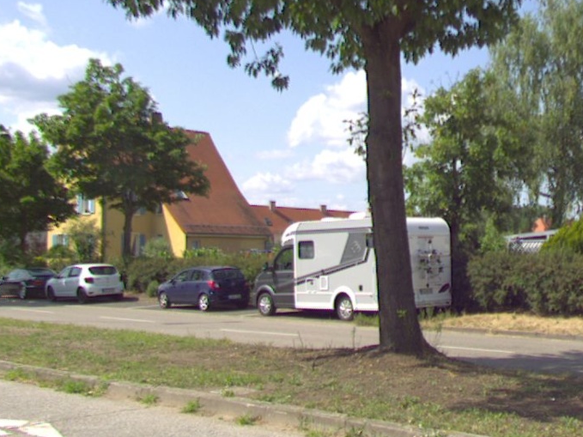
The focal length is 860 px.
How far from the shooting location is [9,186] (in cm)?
4678

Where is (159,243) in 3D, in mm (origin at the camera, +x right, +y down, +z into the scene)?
(-8039, 1569, 55832)

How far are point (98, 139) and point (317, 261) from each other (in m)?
16.1

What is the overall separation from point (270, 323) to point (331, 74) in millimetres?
14008

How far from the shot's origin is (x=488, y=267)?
2280 centimetres

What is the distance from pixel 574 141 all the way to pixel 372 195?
2635cm

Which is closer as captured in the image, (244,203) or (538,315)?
(538,315)

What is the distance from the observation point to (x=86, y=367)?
11.0 m

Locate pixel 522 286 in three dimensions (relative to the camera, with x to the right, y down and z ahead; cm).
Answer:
(611, 174, 2200)

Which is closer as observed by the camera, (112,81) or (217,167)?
(112,81)

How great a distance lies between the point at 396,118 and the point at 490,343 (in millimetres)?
8048

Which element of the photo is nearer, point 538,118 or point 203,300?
point 203,300

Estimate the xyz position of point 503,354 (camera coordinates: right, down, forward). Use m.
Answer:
(3.68, 2.29, 14.46)

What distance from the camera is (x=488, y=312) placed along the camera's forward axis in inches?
908

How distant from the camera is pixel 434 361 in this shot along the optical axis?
10087mm

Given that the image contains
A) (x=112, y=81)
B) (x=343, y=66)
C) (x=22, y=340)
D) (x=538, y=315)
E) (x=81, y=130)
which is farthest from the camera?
(x=112, y=81)

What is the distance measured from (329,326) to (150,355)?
10.9 metres

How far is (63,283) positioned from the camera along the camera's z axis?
3681cm

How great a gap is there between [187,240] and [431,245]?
35342 mm

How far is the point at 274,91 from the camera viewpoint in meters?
12.3

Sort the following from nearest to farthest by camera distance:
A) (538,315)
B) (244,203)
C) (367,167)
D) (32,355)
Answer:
(367,167), (32,355), (538,315), (244,203)

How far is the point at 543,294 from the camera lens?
70.0 feet

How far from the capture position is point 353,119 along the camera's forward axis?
10.6 meters
